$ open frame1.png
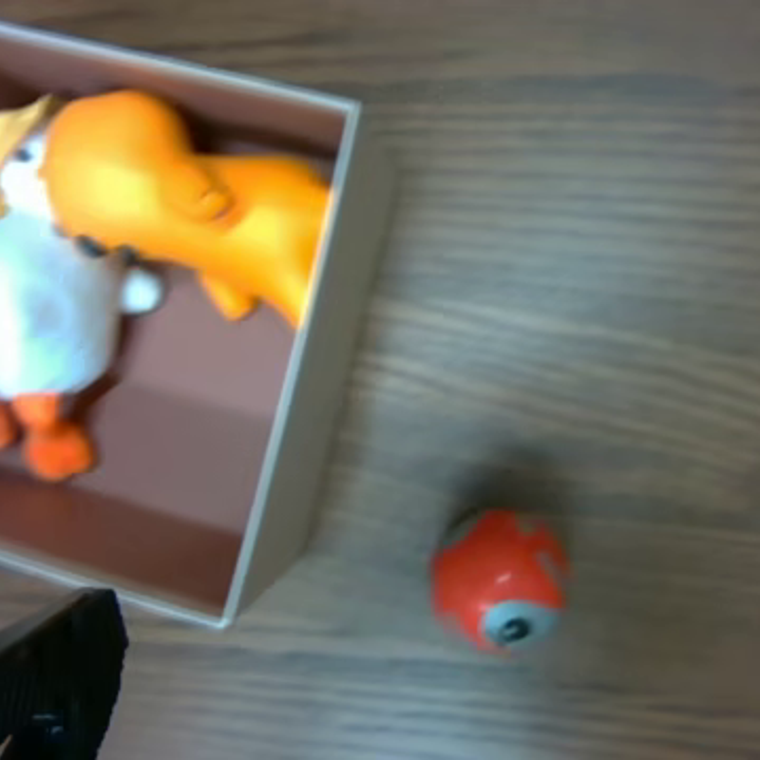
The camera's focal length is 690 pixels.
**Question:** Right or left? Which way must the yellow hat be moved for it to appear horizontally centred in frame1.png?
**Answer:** right

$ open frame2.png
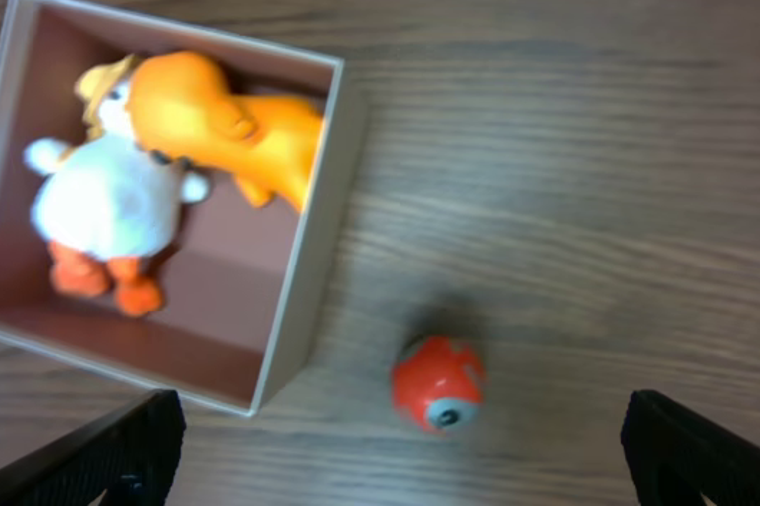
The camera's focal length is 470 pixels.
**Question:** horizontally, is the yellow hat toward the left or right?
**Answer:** left

